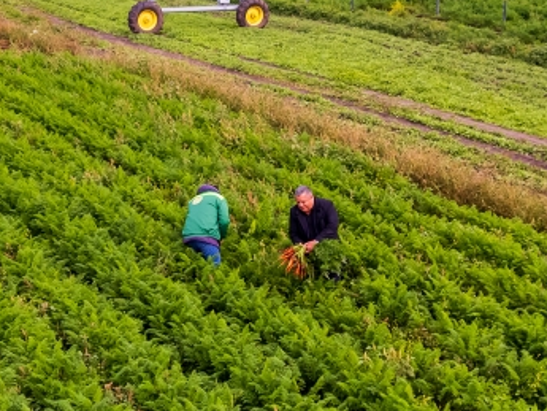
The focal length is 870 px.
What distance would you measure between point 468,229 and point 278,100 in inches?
272

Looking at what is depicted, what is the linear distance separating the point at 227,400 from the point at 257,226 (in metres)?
4.07

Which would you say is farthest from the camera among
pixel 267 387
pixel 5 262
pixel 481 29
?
pixel 481 29

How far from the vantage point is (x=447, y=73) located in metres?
22.6

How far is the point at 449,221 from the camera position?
12.5 metres

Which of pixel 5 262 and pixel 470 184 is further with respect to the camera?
pixel 470 184

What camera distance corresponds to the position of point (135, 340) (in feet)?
28.9

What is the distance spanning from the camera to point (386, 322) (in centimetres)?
946

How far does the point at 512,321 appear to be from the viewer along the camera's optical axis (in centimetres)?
958

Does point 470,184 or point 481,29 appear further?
point 481,29

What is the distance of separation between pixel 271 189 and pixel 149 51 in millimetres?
12821

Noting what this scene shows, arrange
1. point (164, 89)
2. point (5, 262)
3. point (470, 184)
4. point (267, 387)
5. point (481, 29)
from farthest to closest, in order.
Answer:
point (481, 29) → point (164, 89) → point (470, 184) → point (5, 262) → point (267, 387)

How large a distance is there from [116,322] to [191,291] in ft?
3.91

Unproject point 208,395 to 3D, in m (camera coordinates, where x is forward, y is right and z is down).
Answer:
(7.99, -0.60, 1.70)

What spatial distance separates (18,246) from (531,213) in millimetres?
7016

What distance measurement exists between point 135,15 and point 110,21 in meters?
3.08

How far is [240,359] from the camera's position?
28.3 ft

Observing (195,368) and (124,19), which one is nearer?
(195,368)

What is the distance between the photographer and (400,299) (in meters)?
9.96

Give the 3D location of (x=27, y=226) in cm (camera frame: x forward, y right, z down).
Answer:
(1153, -331, 29)

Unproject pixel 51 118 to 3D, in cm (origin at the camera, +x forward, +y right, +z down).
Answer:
(1612, -420, -164)

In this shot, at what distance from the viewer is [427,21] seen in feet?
94.9

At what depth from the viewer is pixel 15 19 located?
27464 mm
